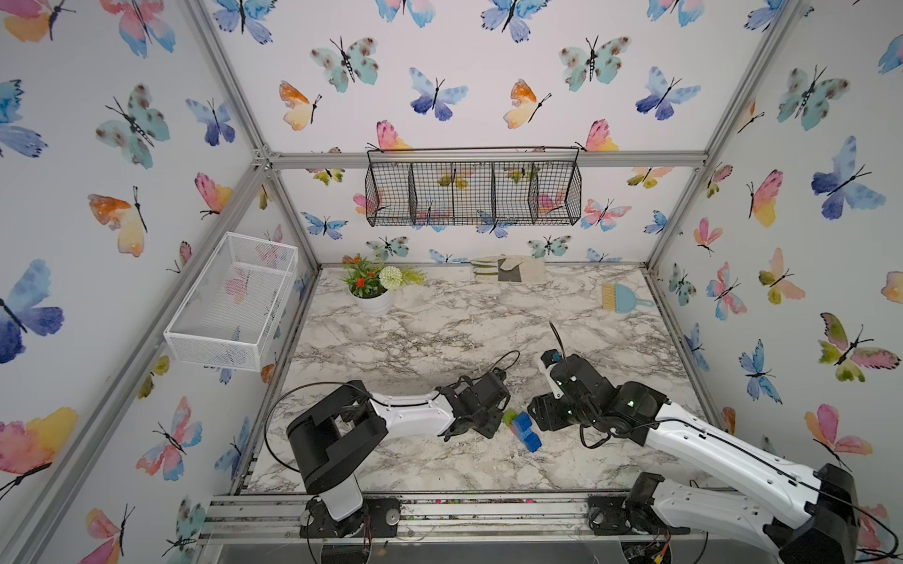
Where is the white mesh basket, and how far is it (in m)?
(239, 295), 0.894 m
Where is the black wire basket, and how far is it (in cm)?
(428, 185), 99.2 cm
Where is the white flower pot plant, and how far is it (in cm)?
(371, 284), 98.7 cm
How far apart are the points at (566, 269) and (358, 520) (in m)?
0.949
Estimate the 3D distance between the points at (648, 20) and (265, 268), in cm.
99.7
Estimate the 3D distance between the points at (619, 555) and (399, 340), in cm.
72.2
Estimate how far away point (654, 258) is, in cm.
123.0
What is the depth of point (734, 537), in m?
0.525
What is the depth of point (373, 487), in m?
0.798
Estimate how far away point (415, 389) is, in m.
0.946
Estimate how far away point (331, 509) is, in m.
0.597
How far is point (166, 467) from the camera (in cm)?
66.5
